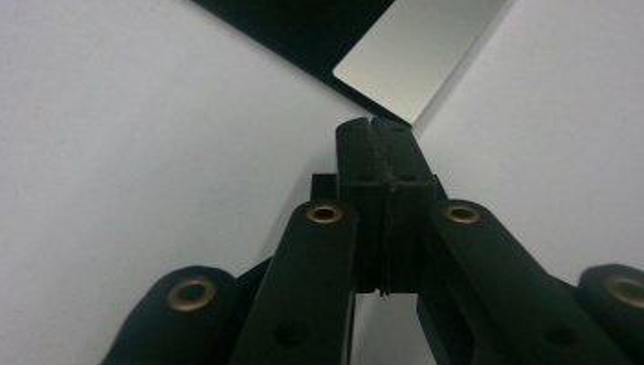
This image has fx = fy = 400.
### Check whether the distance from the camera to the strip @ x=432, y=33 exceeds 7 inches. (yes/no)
no

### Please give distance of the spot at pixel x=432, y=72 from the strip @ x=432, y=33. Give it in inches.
0.6 inches

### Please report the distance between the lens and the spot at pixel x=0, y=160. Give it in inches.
4.5 inches

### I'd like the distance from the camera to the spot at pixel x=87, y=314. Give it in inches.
3.9 inches

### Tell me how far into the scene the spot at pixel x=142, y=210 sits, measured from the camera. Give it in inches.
4.3 inches

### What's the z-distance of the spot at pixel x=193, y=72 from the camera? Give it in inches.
4.9 inches

